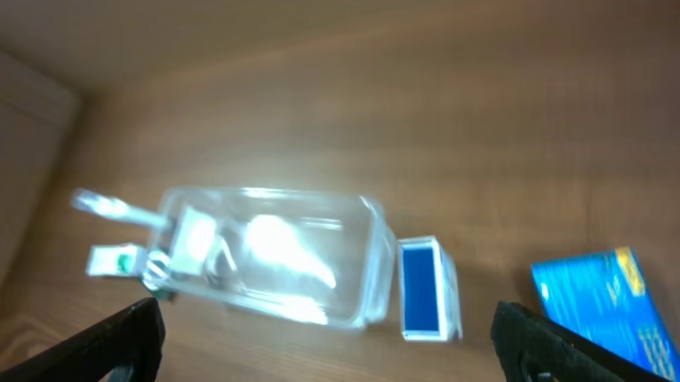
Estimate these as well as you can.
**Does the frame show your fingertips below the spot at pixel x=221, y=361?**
No.

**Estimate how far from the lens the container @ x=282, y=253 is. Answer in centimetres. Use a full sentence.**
From the look of it, the container @ x=282, y=253 is 49 cm from the camera.

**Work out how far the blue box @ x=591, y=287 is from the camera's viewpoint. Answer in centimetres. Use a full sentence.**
The distance between the lens and the blue box @ x=591, y=287 is 30 cm.

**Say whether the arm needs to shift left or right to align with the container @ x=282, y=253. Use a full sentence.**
Aligning the TCP with the container @ x=282, y=253 requires a shift to the left.

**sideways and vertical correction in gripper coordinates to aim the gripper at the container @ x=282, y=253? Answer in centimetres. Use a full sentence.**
The sideways and vertical offset from the gripper's axis to the container @ x=282, y=253 is 8 cm left and 21 cm down.

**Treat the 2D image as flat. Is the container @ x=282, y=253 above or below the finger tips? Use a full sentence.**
The container @ x=282, y=253 appears above the finger tips in the 2D image.

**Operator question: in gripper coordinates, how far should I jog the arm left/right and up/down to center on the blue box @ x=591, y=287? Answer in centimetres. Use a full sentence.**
The sideways and vertical offset from the gripper's axis to the blue box @ x=591, y=287 is 23 cm right and 13 cm down.

